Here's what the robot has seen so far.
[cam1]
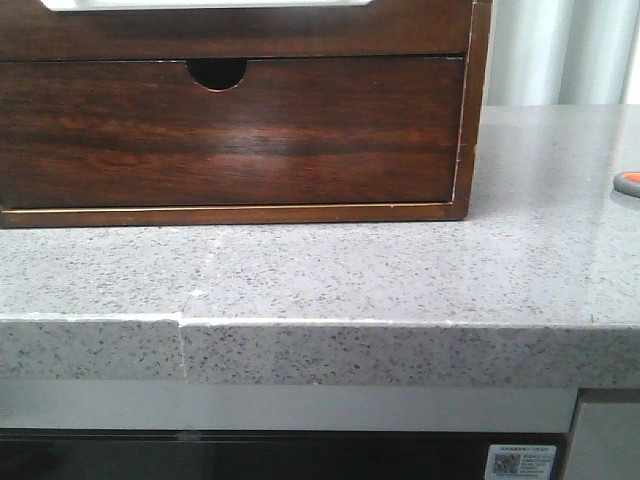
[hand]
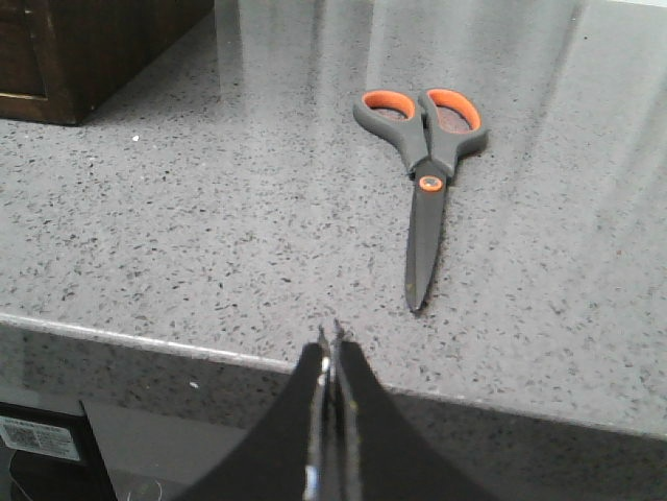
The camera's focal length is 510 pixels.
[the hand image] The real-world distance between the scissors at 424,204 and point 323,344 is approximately 9.6 cm.
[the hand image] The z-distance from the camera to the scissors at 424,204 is 23.6 cm.
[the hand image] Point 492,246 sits 22.7 cm from the camera.
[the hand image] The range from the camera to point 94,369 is 18.0 cm.
